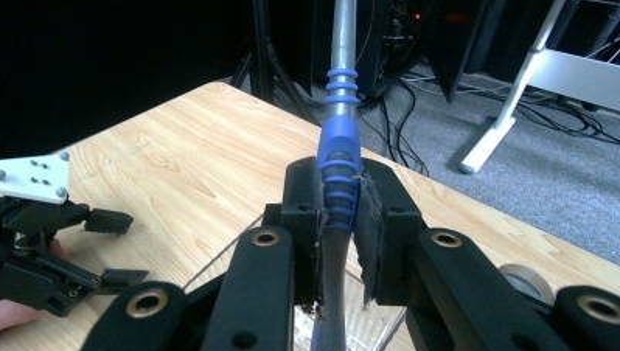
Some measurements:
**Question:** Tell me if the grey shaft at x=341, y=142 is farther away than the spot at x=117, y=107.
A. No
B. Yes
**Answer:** A.

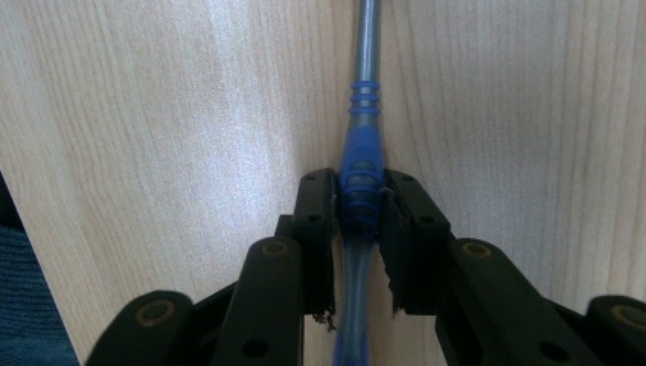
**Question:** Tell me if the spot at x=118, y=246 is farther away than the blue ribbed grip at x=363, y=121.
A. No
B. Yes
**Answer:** B.

